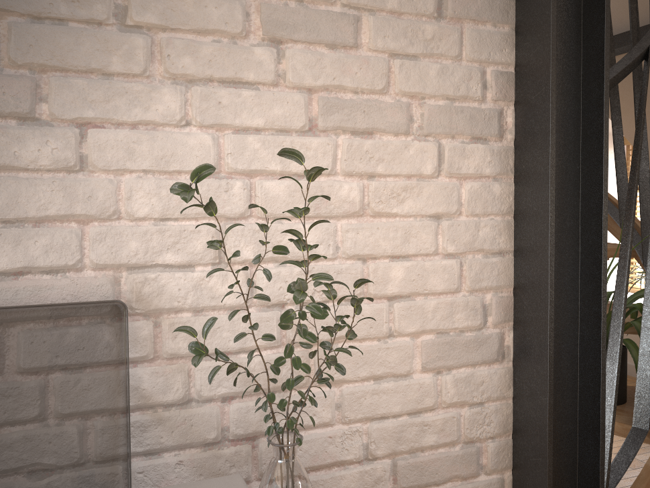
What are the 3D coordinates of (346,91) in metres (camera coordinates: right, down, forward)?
(0.04, -0.26, 1.00)

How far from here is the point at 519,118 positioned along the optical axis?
1.12 m

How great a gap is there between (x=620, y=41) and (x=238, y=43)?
2999 millimetres

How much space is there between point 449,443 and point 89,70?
888 millimetres

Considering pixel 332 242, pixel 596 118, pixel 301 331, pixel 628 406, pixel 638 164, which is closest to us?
pixel 301 331

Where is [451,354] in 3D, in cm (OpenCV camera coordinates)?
(23, 20, 111)

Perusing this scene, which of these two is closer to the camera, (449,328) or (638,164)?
(449,328)

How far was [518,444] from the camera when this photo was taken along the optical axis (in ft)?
3.80

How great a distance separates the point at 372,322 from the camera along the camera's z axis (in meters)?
1.04

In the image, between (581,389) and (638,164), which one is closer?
(581,389)

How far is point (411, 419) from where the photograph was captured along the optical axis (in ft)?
3.57

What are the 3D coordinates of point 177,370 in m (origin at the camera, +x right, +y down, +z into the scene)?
(-0.23, 0.19, 0.93)

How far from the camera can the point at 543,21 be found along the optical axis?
1050 millimetres

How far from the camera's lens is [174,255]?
36.0 inches

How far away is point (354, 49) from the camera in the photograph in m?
1.00

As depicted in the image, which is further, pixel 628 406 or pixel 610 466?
pixel 628 406

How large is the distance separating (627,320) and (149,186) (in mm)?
1766

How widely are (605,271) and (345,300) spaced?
499 mm

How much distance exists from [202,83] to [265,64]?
106 mm

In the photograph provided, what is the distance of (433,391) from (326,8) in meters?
0.70

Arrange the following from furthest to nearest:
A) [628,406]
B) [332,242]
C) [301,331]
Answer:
[628,406]
[332,242]
[301,331]

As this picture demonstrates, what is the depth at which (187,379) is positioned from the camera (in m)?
0.93

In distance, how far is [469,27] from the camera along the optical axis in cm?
108
